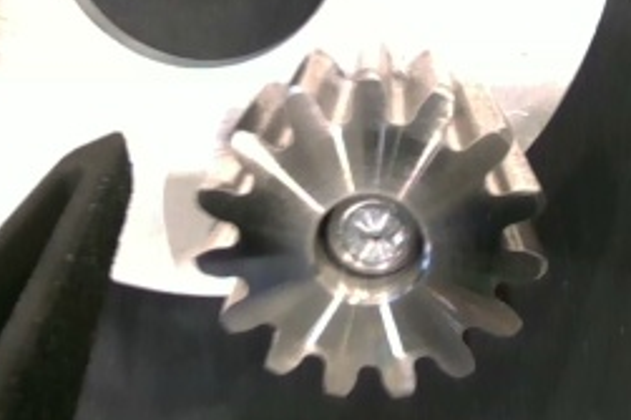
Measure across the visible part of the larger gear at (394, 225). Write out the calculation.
True size ≈ 4.3 cm
Edge pixels: (222, 225), (529, 225)
Size in pixels = 529 − 222 = 307 px
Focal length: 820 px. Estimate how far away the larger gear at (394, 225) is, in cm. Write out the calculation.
Depth = focal length × true size ÷ size in pixels = 820 × 4.3 ÷ 307 = 11.5 cm
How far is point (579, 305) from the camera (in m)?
0.162
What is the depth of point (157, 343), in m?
0.169
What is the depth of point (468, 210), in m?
0.112
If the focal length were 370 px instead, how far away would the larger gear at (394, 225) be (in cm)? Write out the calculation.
Depth = focal length × true size ÷ size in pixels = 370 × 4.3 ÷ 307 = 5.2 cm
